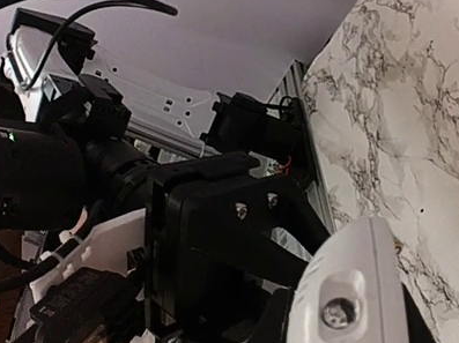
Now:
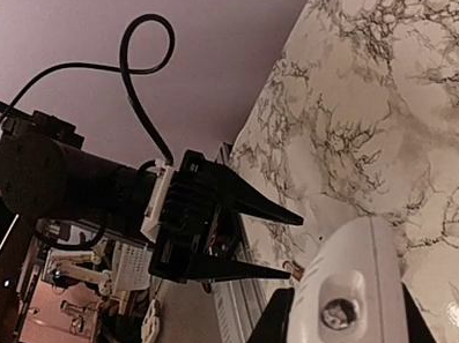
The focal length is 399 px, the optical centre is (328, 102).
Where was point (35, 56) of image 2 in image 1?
out of view
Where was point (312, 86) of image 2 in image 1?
[419, 28]
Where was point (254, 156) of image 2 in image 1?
[337, 88]
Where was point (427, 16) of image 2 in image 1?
out of view
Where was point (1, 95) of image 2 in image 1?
out of view
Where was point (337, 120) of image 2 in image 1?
[452, 80]
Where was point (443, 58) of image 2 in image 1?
out of view
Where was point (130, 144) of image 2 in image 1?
[194, 55]
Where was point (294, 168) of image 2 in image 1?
[391, 117]
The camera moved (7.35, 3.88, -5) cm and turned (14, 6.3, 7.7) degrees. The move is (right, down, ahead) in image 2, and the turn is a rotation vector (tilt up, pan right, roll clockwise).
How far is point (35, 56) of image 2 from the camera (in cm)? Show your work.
In image 1: out of view, so can't triangulate
Estimated depth ≈ 62.9 cm
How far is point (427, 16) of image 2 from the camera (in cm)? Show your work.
In image 1: out of view, so can't triangulate
Estimated depth ≈ 36.4 cm
